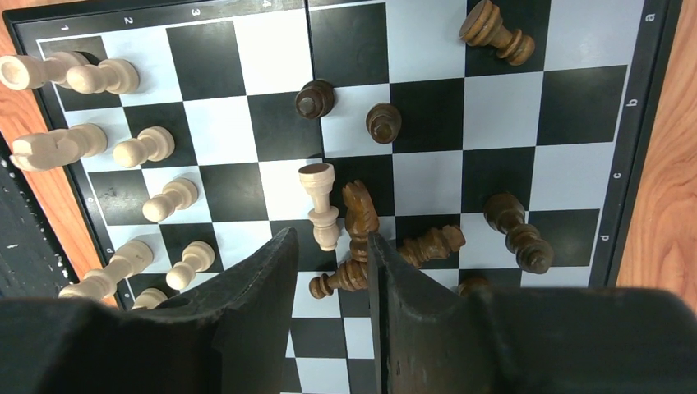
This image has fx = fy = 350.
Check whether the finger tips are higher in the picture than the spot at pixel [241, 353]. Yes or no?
Yes

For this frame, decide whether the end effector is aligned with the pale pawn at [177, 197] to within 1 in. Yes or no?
No

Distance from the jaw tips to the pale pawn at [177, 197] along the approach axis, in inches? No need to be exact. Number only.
1

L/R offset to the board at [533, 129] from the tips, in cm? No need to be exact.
right 9

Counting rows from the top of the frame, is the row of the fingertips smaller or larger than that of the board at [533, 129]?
Larger

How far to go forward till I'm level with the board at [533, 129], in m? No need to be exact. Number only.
0.04

